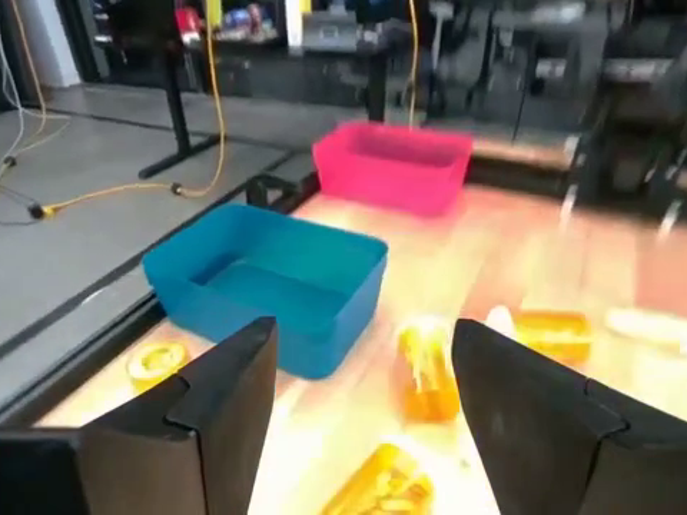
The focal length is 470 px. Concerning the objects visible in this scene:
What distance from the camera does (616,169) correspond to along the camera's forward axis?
569mm

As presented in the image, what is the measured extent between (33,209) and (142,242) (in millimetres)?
829

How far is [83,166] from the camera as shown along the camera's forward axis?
3.064 metres

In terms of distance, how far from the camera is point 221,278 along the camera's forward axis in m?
0.472

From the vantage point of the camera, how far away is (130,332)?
1.320ft

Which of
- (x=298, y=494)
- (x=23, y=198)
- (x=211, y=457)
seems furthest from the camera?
(x=23, y=198)

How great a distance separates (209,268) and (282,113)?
372.1 centimetres

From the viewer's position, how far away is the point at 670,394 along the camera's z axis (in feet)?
1.148

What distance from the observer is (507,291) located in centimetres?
45.7

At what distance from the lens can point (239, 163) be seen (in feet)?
10.068

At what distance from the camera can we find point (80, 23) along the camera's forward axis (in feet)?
13.805

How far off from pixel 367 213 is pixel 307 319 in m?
0.215

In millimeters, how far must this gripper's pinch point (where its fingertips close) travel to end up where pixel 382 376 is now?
269

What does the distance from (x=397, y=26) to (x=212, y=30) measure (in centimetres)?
90.7

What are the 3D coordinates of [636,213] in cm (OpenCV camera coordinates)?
(35.2, -5.2, 56.9)

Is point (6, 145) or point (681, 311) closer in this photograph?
point (681, 311)

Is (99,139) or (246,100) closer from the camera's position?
(99,139)

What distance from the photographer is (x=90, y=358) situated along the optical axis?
14.53 inches

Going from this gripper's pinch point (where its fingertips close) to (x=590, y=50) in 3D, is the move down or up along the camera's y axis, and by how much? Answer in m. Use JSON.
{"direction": "up", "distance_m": 0.199}

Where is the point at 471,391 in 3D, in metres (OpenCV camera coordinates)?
(0.026, 0.027, 0.096)

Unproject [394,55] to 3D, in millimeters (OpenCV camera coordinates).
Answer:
(227, -915, 2107)

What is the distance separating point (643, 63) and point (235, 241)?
40.6 cm

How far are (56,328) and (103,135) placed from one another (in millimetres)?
2441

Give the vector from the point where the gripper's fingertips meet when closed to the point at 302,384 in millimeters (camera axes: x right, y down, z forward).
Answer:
(-38, 79, 253)

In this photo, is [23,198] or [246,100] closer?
[23,198]

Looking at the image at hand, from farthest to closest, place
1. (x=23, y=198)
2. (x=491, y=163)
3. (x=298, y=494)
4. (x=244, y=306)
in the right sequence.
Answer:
1. (x=23, y=198)
2. (x=491, y=163)
3. (x=244, y=306)
4. (x=298, y=494)

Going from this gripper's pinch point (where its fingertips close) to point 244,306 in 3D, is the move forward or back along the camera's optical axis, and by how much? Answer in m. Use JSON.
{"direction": "forward", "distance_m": 0.233}
